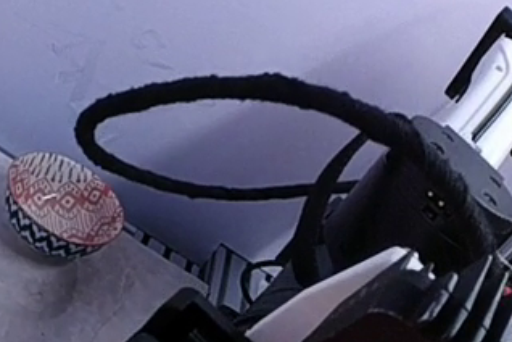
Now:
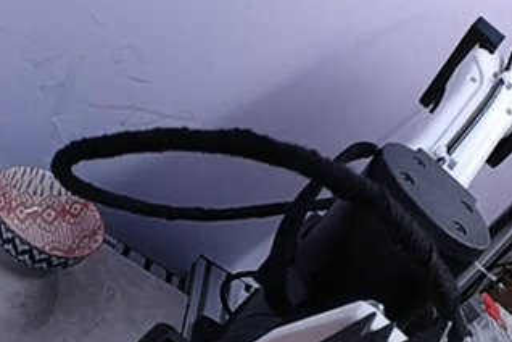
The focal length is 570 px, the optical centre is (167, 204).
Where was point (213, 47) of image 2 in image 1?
[235, 33]
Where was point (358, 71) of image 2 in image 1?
[382, 59]
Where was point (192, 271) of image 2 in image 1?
[212, 260]
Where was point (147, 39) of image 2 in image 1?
[168, 24]
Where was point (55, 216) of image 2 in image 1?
[74, 203]
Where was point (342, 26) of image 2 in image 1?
[365, 12]
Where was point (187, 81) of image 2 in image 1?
[208, 67]
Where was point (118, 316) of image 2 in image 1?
[136, 305]
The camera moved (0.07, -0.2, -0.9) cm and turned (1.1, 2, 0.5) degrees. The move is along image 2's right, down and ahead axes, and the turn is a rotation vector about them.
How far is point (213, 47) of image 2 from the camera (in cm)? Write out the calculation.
In image 1: (235, 33)
Lens distortion: too large to triangulate
Estimated depth ≈ 59.4 cm
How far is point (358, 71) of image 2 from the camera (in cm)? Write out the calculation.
In image 1: (382, 59)
Lens distortion: too large to triangulate
Estimated depth ≈ 58.0 cm
